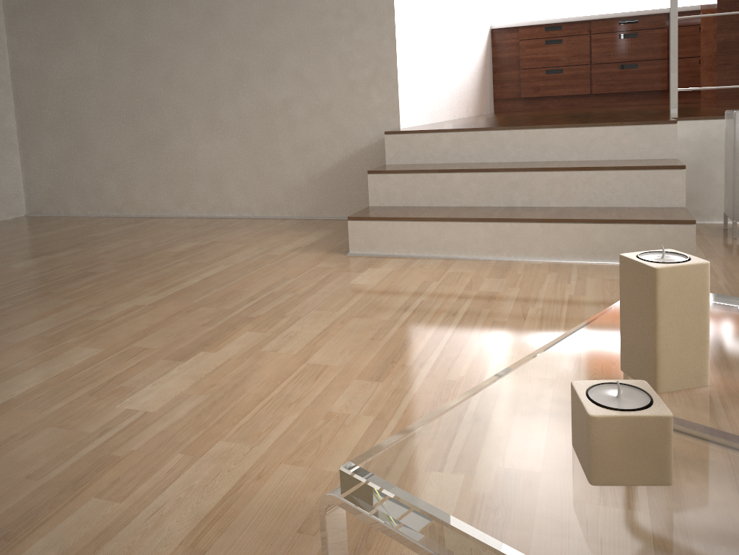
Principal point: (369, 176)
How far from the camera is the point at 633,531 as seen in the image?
459 mm

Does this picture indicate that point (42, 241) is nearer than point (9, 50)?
Yes

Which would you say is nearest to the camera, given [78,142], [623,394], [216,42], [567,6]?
[623,394]

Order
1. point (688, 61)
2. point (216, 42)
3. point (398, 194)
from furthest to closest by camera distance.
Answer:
point (688, 61), point (216, 42), point (398, 194)

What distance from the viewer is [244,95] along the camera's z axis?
3.37 m

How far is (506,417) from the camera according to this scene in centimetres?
63

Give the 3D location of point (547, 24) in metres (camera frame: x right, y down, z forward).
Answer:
(1.58, -1.34, 5.62)

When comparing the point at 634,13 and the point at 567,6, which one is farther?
the point at 567,6

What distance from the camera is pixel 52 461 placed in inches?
42.0

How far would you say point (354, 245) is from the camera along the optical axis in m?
2.44

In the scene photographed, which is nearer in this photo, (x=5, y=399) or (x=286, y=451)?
(x=286, y=451)

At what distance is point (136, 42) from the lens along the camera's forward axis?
3.57m

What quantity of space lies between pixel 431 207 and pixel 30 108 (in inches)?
108

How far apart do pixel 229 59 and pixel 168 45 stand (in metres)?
0.40

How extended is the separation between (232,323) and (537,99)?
459 cm

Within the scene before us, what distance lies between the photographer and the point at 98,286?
7.16ft

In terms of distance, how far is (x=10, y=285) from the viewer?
2.26 meters

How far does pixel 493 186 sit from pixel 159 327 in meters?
1.35

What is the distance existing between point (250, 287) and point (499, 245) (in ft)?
2.88

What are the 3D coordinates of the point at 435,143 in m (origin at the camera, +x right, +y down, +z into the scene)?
(0.29, -0.14, 2.80)

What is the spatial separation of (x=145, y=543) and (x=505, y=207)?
6.08ft

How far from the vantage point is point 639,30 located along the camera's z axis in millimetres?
5379

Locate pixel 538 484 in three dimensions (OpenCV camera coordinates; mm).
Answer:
(139, 253, 520)
